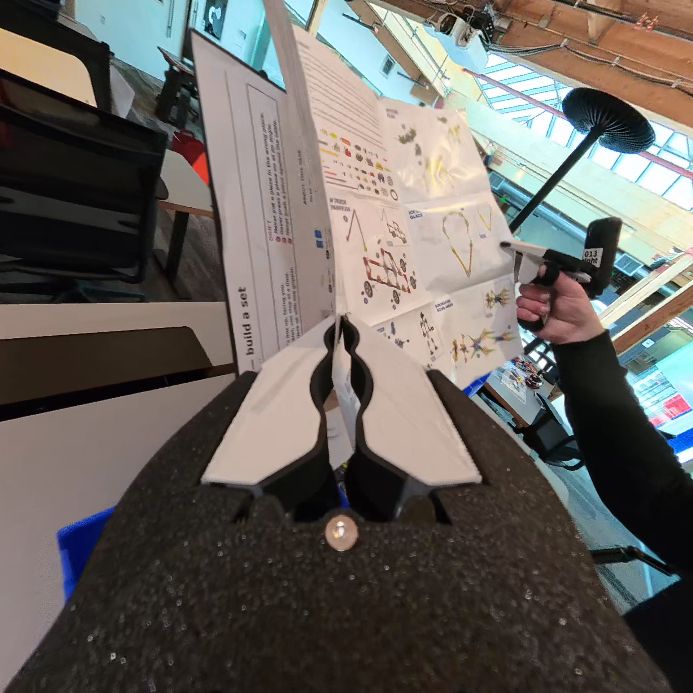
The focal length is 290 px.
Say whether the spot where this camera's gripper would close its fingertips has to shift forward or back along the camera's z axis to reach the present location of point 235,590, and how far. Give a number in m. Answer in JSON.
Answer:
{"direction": "back", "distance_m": 0.107}

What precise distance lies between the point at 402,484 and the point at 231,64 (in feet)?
1.011

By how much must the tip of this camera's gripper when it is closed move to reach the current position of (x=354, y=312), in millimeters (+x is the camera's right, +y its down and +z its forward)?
(7, -15, 107)

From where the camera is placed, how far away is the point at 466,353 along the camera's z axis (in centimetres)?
40.3

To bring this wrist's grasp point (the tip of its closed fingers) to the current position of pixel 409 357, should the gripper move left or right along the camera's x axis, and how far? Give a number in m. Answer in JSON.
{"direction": "right", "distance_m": 0.022}

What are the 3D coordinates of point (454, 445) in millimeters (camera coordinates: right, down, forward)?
(26, 24, 71)

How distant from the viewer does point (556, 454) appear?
78.21 inches

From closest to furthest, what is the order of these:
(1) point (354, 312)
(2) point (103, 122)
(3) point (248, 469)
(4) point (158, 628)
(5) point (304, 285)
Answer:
(4) point (158, 628) → (3) point (248, 469) → (1) point (354, 312) → (5) point (304, 285) → (2) point (103, 122)

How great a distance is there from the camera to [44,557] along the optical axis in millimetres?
245

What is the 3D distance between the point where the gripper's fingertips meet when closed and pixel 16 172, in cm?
129.7

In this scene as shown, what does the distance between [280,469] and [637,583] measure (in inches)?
146.12

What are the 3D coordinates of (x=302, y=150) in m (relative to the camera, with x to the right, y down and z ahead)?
(-0.042, -0.186, 0.276)

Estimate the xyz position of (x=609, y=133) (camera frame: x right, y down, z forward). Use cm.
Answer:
(110.2, -89.6, 122.0)

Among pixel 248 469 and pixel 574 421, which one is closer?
pixel 248 469

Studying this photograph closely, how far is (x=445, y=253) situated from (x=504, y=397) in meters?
1.707

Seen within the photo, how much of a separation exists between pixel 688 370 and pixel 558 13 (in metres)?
5.382

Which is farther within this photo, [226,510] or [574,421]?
[574,421]

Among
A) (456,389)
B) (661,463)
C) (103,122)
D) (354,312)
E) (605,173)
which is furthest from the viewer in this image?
(605,173)

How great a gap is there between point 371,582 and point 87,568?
49 mm

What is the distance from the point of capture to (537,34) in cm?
340.1

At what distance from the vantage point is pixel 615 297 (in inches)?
187.12

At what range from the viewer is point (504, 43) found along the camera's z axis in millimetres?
3628

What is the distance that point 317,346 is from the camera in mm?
108

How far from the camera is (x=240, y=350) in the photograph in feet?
0.755

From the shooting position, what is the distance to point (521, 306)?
50.2 centimetres

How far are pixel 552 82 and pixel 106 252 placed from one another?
6345mm

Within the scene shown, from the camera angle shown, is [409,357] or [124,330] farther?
[124,330]
